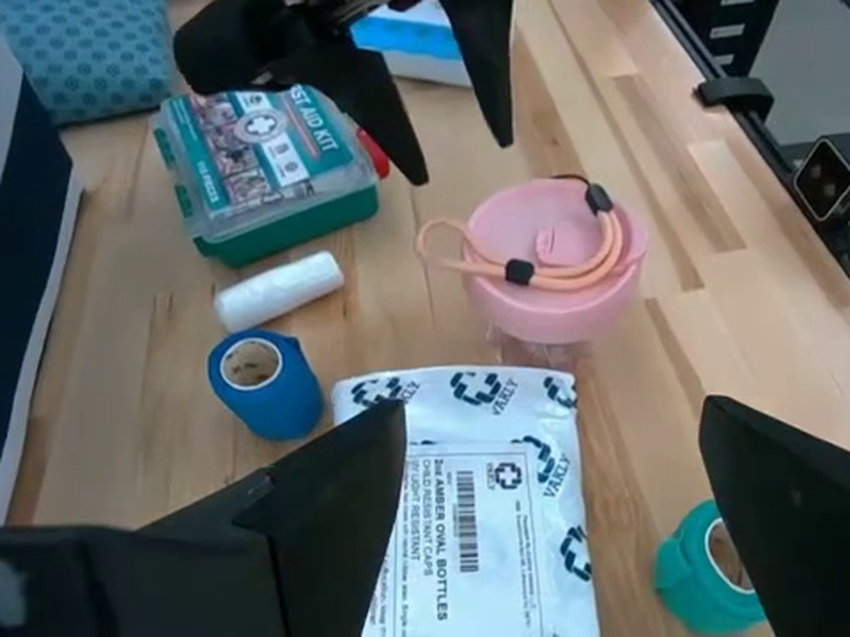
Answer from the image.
Prompt: Trimming one side off the image so that the white tube stays in, which side goes, the right or left?
Response: right

Prompt: Reading the picture like a line of English text, which of the white tube or the packet at x=489, y=496 would you reach first?
Response: the white tube

Prompt: Which way should the cup be pushed to move it toward the middle of the photo, right or left?
Response: left

Prompt: If a scanner read this picture from top to bottom, which of the packet at x=489, y=496 or the white tube would get scanned first?
Response: the white tube

